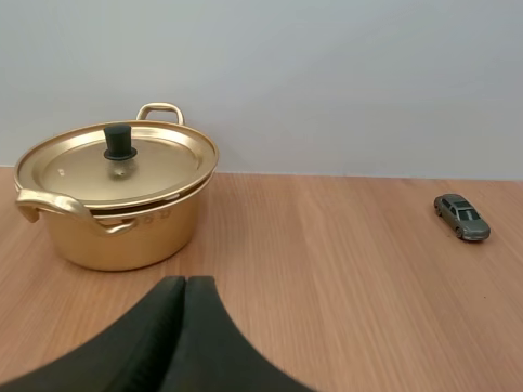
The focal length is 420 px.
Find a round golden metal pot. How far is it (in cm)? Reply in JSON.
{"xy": [123, 237], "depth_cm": 32.1}
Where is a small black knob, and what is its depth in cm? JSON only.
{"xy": [119, 143], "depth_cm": 34.6}
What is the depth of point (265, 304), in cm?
31.7
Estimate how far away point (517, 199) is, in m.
0.46
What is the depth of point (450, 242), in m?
0.39
